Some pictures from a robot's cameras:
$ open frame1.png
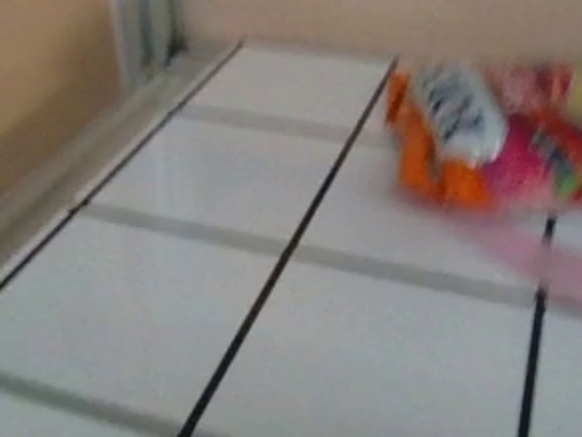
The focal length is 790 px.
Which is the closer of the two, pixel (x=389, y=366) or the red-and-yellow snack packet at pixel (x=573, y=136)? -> Pixel (x=389, y=366) is in front.
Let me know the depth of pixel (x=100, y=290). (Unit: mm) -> Roughly 305 mm from the viewpoint.
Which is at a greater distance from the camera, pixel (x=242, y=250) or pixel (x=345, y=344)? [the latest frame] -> Looks like pixel (x=242, y=250).
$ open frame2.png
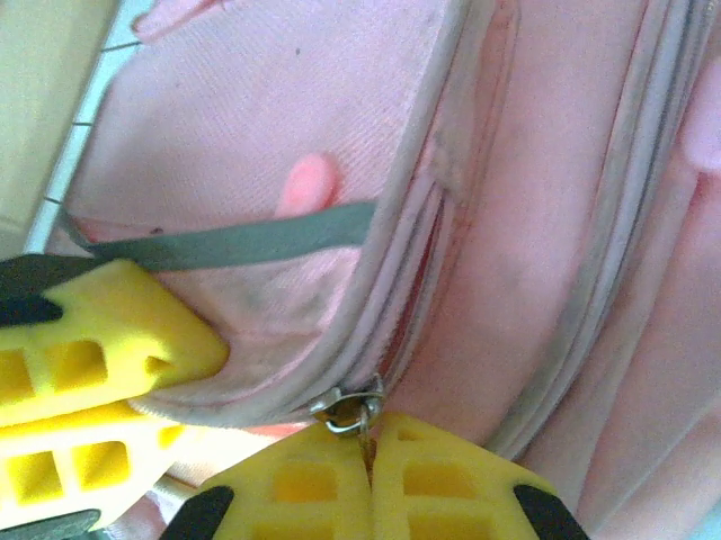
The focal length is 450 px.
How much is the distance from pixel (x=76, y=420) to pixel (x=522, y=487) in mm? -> They're about 89 mm apart.
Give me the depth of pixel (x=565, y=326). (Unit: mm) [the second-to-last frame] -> It's about 286 mm away.
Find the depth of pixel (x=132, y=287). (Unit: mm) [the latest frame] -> Estimated at 103 mm.
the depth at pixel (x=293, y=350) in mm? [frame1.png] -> Approximately 277 mm.
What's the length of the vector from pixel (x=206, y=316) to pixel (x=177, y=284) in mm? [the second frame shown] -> Straight line: 14 mm.
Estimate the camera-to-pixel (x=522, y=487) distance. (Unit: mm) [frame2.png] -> It's about 61 mm away.
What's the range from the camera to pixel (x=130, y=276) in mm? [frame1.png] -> Its depth is about 312 mm.
